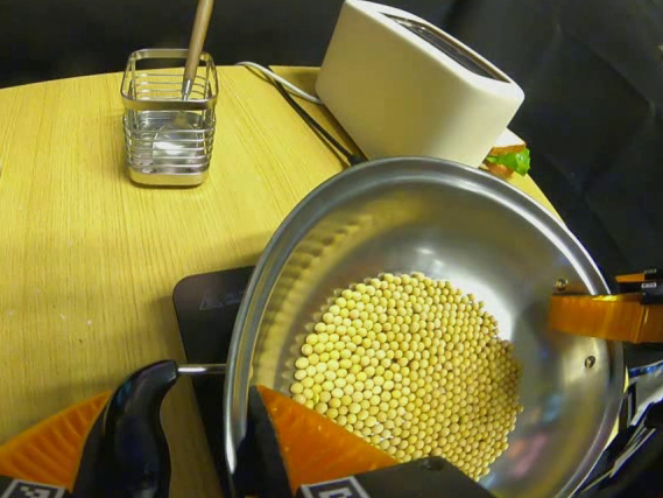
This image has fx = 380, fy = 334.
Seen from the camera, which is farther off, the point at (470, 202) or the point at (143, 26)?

My answer is the point at (143, 26).

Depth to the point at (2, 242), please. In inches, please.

Depth: 8.2 in.

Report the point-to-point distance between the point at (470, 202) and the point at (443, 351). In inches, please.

Roughly 4.3 in in a straight line.

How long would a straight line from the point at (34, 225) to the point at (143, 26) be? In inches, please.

Somewhere around 16.6 in.

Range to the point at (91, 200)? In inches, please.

10.4 in from the camera.

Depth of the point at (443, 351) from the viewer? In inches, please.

Roughly 9.3 in.

